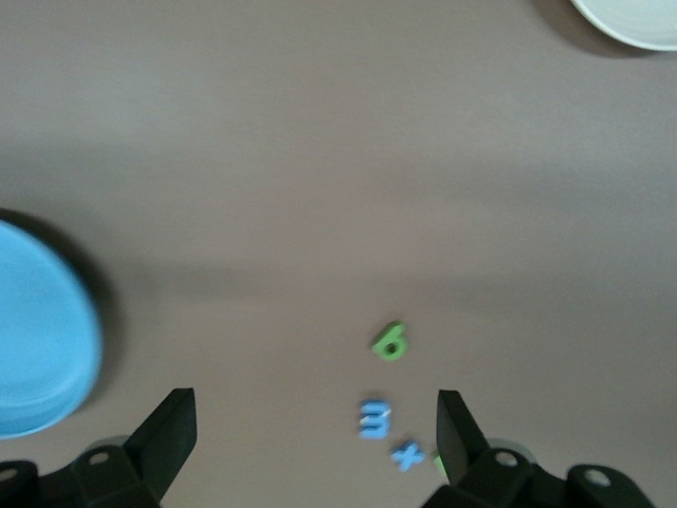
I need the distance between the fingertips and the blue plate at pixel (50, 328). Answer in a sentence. The gap is 298 millimetres.
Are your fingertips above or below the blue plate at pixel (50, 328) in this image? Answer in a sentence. In the image, the fingertips are below the blue plate at pixel (50, 328).
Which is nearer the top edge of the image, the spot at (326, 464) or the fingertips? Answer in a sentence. The fingertips are nearer the top of the image than the spot at (326, 464).
